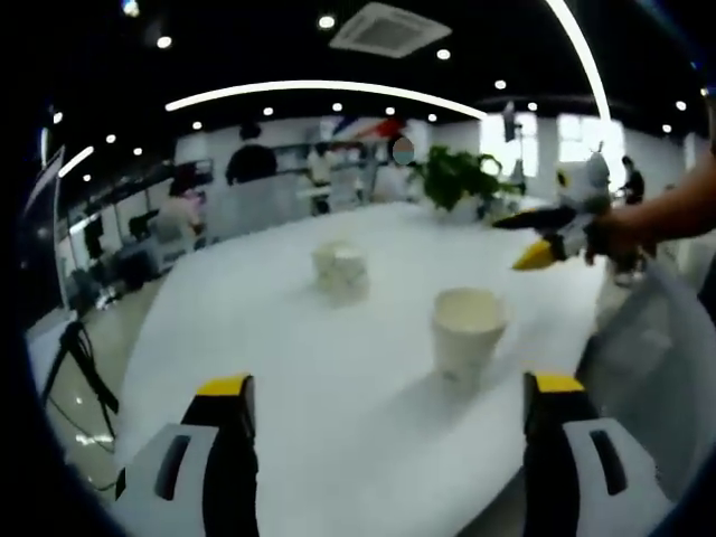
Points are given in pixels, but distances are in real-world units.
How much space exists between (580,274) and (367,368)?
1.743 feet

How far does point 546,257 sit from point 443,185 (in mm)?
656

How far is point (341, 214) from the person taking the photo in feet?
3.951

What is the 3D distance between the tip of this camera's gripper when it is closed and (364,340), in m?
0.196

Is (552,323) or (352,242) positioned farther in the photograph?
(352,242)

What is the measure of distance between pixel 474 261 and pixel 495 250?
0.361 ft

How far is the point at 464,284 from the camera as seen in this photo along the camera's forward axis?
43.5 cm

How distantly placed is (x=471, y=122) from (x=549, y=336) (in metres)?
6.627

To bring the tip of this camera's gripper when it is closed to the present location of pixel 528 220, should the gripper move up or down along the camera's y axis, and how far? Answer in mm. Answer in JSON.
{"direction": "up", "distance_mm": 133}

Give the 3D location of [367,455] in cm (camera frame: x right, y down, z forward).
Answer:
(-1.3, 15.9, 16.5)

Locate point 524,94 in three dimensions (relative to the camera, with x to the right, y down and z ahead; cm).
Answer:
(291.1, -371.0, 317.3)

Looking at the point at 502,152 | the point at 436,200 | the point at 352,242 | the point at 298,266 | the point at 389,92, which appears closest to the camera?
the point at 298,266

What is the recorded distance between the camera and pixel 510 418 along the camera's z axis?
0.586 feet

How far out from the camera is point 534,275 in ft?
1.456

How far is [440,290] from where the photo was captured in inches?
16.73

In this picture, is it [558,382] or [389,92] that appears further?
[389,92]

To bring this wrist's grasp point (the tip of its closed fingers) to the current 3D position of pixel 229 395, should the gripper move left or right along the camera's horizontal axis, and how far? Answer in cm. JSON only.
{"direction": "left", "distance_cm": 6.1}

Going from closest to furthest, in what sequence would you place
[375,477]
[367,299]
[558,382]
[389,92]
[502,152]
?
[558,382] < [375,477] < [367,299] < [389,92] < [502,152]

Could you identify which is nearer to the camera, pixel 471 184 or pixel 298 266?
pixel 298 266

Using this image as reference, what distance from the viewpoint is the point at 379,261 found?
0.572m

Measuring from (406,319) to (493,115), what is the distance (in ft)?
20.919

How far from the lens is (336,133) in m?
4.846

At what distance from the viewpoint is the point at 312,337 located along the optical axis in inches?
12.77

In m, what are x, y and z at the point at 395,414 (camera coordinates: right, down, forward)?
(0.013, 0.138, 0.207)

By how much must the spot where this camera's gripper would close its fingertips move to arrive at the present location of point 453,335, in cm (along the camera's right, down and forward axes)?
(5.8, -0.3, 5.3)

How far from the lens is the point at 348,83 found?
303.1 centimetres

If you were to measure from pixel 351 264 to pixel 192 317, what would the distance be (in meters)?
0.363
